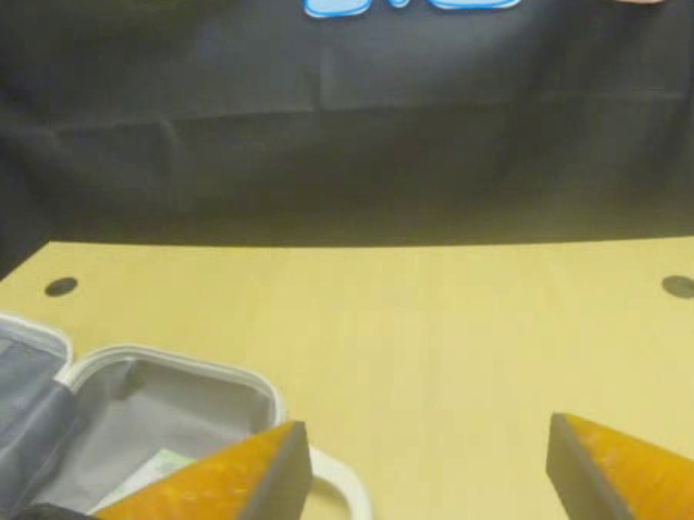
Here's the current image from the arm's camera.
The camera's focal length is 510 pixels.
Q1. Need depth of the spot at pixel (439, 471) from the camera. (in cm) Tell me briefly.
A1. Close to 35.3 centimeters.

Q2. which is nearer, the spot at pixel (531, 208) or the light wooden desk at (480, 370)
Tell me briefly.
A2. The light wooden desk at (480, 370).

Q3. depth from camera for the spot at pixel (194, 319)
(in cm) Tell me briefly.
A3. Somewhere near 56.6 centimeters.

Q4. Depth estimate for the spot at pixel (525, 446), please. (in cm) Answer in a sentence.
A4. That's 36.1 centimeters.

Q5. Guess how far the spot at pixel (290, 330) is from the lens. (in cm) Answer in a sentence.
A5. Its depth is about 53.8 centimeters.

Q6. Work out how far the spot at pixel (433, 346) is from the camera's viewpoint. (in cm) Answer in a sentence.
A6. It's about 49.2 centimeters away.

Q7. what is distance of the spot at pixel (670, 290) to the camera
(in cm) Tell me briefly.
A7. Close to 51.2 centimeters.

